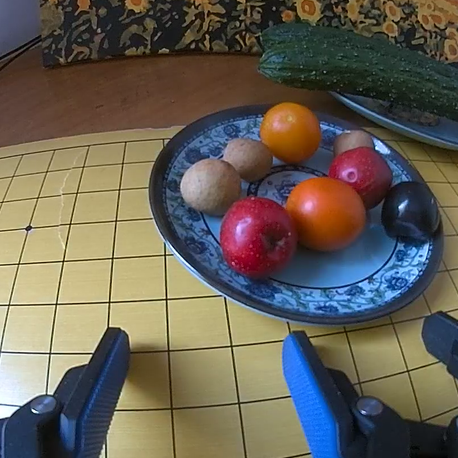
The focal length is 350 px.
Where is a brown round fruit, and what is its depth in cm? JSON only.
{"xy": [210, 186], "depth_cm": 14.7}
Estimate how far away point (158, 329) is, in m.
0.132
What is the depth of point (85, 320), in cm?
13.4
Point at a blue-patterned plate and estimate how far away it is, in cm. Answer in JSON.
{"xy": [359, 284], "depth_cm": 13.8}
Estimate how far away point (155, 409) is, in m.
0.112
